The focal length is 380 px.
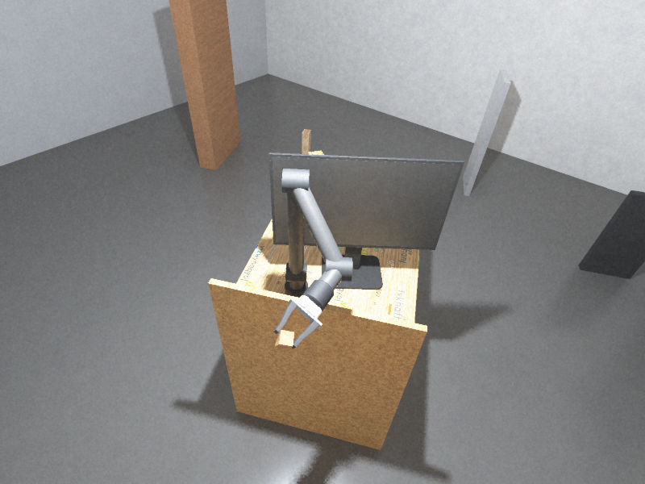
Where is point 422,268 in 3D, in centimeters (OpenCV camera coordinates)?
(63.6, 16.7, 244.3)

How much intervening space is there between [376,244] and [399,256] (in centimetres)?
21.5

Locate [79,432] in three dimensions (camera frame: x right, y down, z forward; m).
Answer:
(-1.025, 0.804, 1.613)

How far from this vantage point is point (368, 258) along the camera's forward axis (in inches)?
57.60

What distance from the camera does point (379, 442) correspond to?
5.162 feet

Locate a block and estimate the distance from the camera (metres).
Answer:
[285, 339], 0.850 metres

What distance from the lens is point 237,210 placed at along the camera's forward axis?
2791mm

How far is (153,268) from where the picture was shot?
91.76 inches

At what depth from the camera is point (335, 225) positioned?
1264 mm

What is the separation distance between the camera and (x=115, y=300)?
2.136m

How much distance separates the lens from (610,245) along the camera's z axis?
233.4 centimetres

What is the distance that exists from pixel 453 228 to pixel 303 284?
5.831 feet

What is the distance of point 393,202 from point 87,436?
158.1cm

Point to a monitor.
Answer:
(369, 205)

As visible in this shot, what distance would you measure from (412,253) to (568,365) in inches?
46.26

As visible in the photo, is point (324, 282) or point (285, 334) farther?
point (324, 282)

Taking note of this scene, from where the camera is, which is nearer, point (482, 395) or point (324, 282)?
point (324, 282)

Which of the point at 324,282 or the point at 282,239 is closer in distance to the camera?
the point at 324,282

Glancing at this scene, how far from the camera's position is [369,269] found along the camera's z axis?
1418 mm
